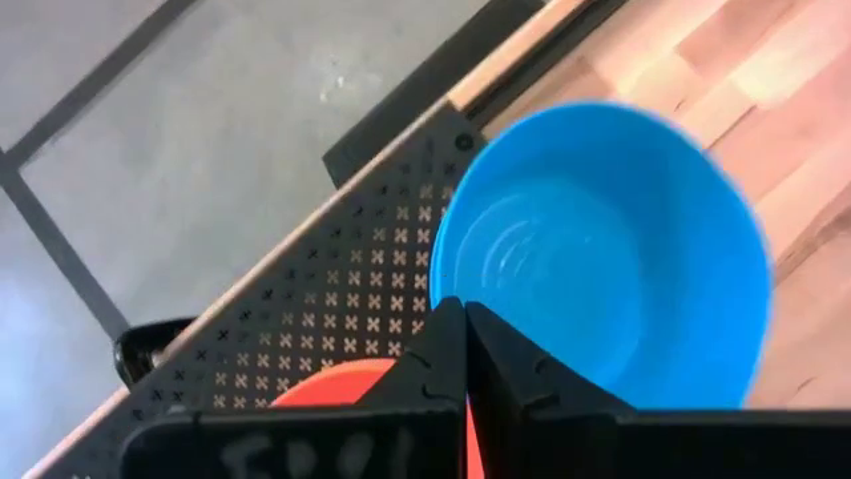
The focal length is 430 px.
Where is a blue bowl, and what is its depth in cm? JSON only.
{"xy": [599, 240], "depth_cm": 18.4}
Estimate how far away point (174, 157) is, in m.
1.294
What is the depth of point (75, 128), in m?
1.342
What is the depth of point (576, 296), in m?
0.185
